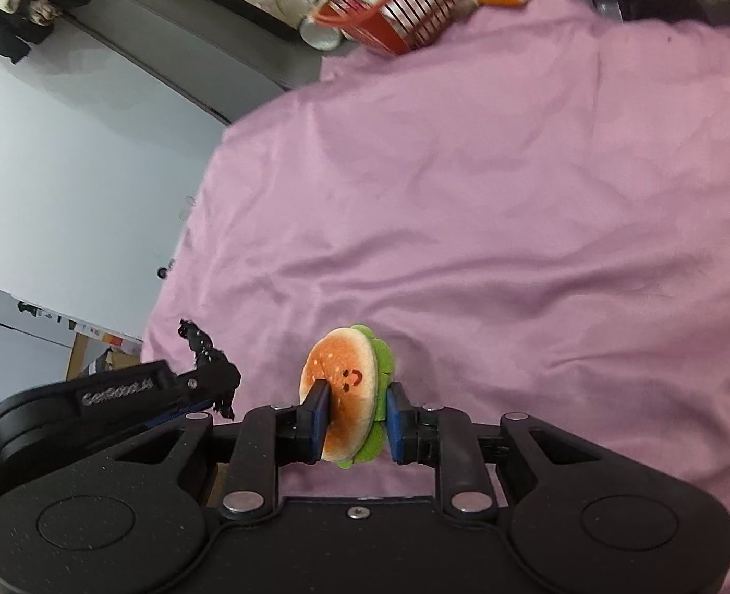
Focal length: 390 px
Compared with the spot at pixel x=110, y=586, is the pink sheet @ x=505, y=213 farther from the camera?
yes
What's the range from the camera to the small plush burger @ x=345, y=390?
Looks like 0.136 metres.
If I drew a straight line from the small plush burger @ x=345, y=390 to the spot at pixel x=161, y=446, how long would it be?
~0.072 metres
Of the spot at pixel x=623, y=432 and the spot at pixel x=284, y=13, which one is farther from the camera?
The spot at pixel x=284, y=13 is farther.
What's the distance between the pink sheet @ x=505, y=213 and the spot at pixel x=284, y=13?
0.480 metres or so.
how far past the spot at pixel x=161, y=446 is the spot at pixel x=490, y=66, depth-wise
by 0.179 metres
Which of the spot at pixel x=646, y=435 and the spot at pixel x=137, y=501 is at the greater distance from the camera?
It's the spot at pixel x=646, y=435.
Distance from the spot at pixel x=137, y=501 to the spot at pixel x=623, y=432?
That's roughly 0.176 metres.
